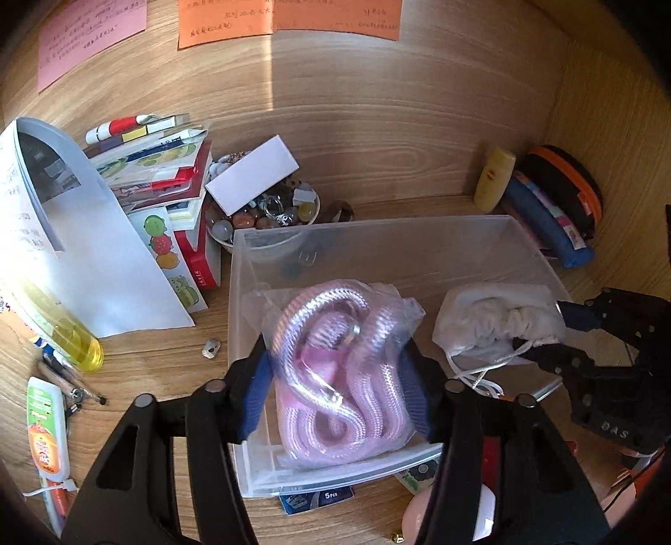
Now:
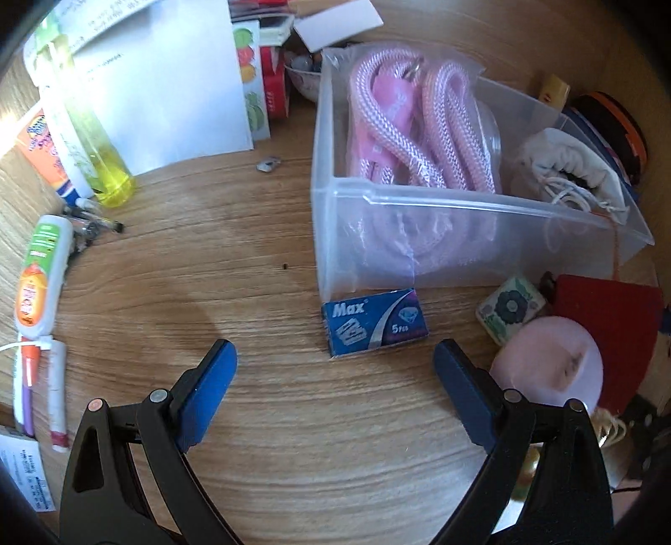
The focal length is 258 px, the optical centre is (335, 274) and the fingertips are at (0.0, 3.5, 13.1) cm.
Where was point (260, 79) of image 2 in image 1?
[183, 262]
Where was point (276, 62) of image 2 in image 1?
[195, 241]
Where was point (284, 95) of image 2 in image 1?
[210, 270]
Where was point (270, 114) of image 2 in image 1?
[202, 288]
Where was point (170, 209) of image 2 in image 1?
[140, 390]
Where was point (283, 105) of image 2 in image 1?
[213, 279]
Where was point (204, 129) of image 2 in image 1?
[143, 310]
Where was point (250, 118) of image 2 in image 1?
[184, 297]
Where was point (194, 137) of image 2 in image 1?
[137, 315]
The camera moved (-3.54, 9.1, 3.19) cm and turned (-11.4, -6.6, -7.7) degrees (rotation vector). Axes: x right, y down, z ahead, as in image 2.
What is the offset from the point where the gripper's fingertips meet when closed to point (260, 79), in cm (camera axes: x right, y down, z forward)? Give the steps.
Match in image 1: (183, 262)
Lens distortion: too large to triangulate
Depth ≈ 15.0 cm
Right of the camera ≈ -5.7 cm
Down from the camera ≈ -15.0 cm
Offset = (right, down, depth) - fingertips = (-5.7, -15.0, 15.0) - (0.0, 3.5, 13.1) = (-5.7, -18.5, 1.9) cm
Between the fingers? no
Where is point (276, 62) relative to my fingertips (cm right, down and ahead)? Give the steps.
Match in image 1: (195, 241)
Lens distortion: too large to triangulate
Depth ≈ 15.0 cm
Right of the camera ≈ -4.6 cm
Down from the camera ≈ -16.9 cm
Offset = (right, down, depth) - fingertips = (-4.6, -16.9, 15.0) - (0.0, 3.5, 13.1) = (-4.6, -20.4, 1.9) cm
Between the fingers? no
